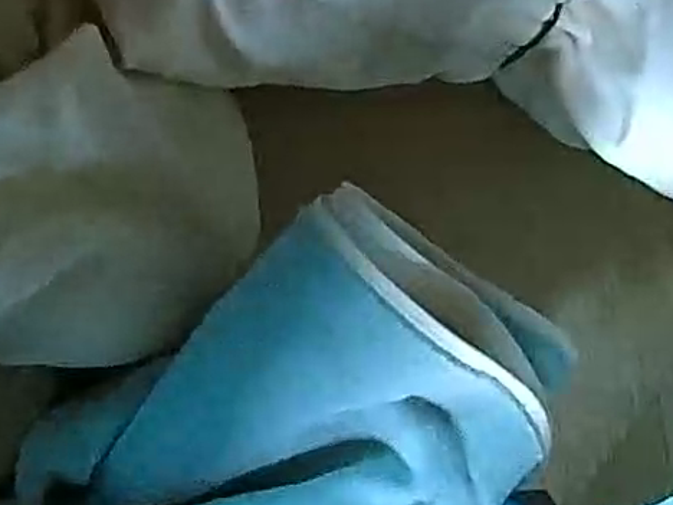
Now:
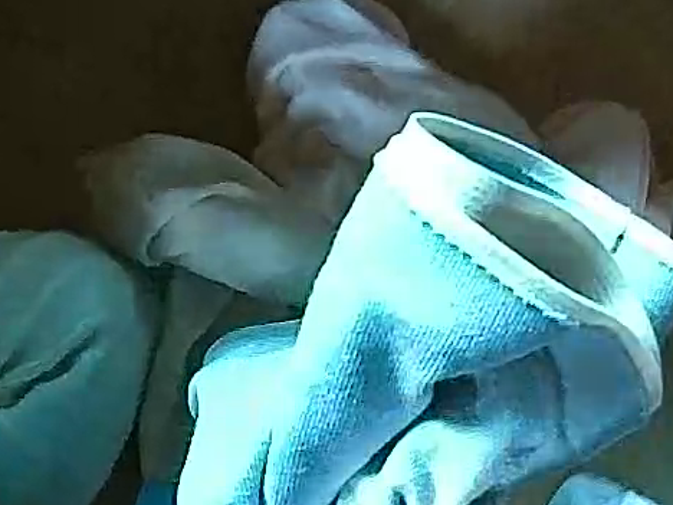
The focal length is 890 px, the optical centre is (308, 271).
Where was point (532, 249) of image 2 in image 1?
moved
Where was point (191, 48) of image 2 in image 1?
out of view
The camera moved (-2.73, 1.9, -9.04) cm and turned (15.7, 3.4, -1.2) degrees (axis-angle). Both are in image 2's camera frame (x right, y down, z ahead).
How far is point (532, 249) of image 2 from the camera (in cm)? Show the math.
Match in image 1: it moved, so can't triangulate
Estimated depth: about 9.0 cm
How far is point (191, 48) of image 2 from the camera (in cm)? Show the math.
Match in image 1: out of view, so can't triangulate
Estimated depth: about 23.8 cm
